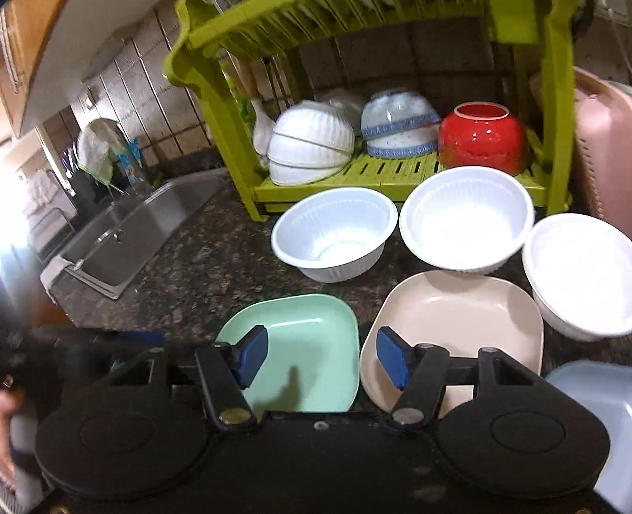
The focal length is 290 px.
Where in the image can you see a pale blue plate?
[593,399]

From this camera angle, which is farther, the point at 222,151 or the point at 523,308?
the point at 222,151

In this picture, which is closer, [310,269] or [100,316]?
[310,269]

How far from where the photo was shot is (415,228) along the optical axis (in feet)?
0.90

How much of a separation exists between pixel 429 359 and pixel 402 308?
0.17 meters

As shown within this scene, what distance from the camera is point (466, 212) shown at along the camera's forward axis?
0.28m

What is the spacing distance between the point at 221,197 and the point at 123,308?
307 millimetres

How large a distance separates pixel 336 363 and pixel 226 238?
30.1 cm

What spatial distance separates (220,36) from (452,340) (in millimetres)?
414

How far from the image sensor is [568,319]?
0.14 metres

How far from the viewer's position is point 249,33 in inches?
11.64

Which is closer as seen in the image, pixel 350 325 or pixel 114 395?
pixel 114 395

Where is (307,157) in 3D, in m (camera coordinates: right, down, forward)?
(-0.021, -0.131, 0.362)

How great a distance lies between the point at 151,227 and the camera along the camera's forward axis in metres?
0.85

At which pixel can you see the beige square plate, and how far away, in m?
(454,312), 0.236 m

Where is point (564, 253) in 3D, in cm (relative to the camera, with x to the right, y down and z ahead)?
(21.8, -0.6, 20.0)

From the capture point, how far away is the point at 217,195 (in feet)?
2.02

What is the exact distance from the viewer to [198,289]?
14.76 inches

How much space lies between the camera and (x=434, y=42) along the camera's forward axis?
0.39 m

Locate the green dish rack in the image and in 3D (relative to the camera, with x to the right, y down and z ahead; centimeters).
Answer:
(395, 174), at (8.8, -10.5, 34.2)

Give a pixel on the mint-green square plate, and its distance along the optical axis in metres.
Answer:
[304, 356], 0.251 metres
